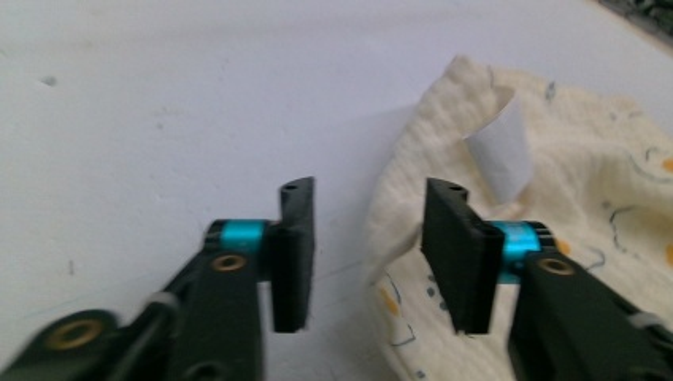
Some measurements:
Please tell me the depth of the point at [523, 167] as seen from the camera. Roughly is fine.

Its depth is about 17 centimetres.

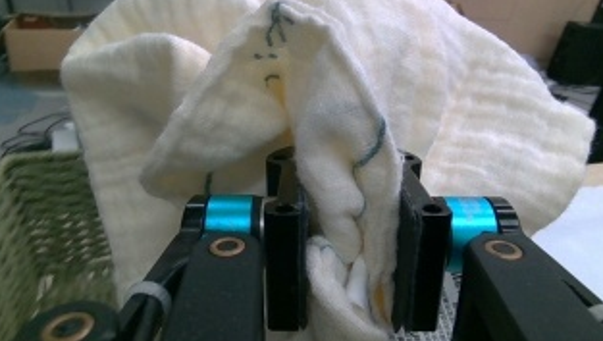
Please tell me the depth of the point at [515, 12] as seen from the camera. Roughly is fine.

Its depth is about 287 centimetres.

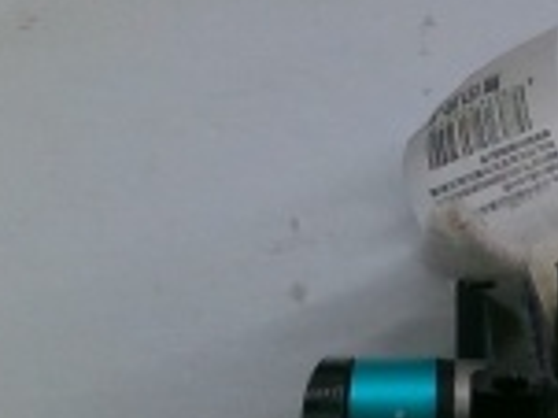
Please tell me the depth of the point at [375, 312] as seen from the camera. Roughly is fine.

Its depth is about 12 centimetres.

